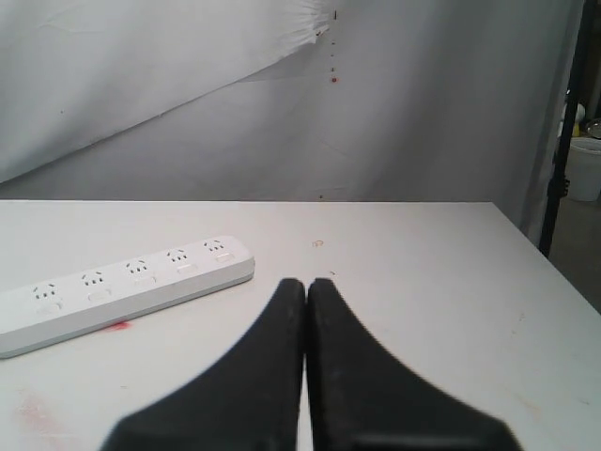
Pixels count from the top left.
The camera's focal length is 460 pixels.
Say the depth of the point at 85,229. 602 mm.
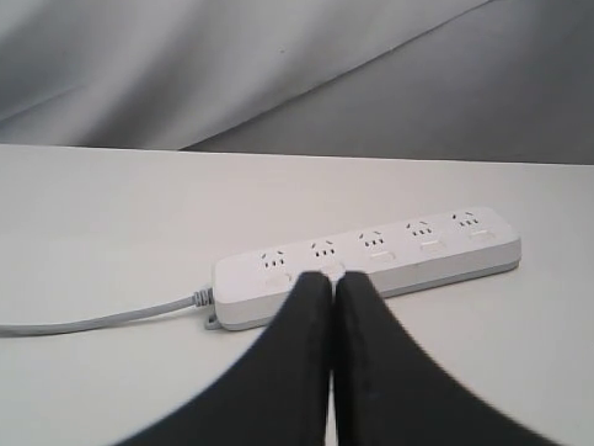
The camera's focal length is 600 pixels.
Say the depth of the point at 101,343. 465 mm.
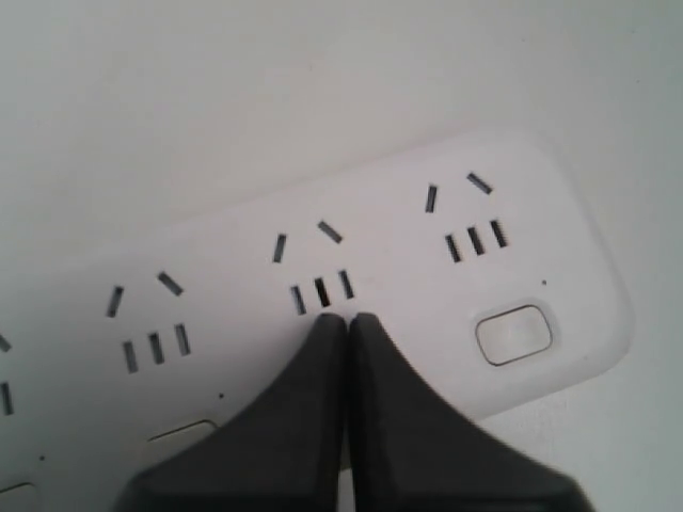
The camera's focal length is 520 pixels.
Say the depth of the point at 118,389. 129 mm.
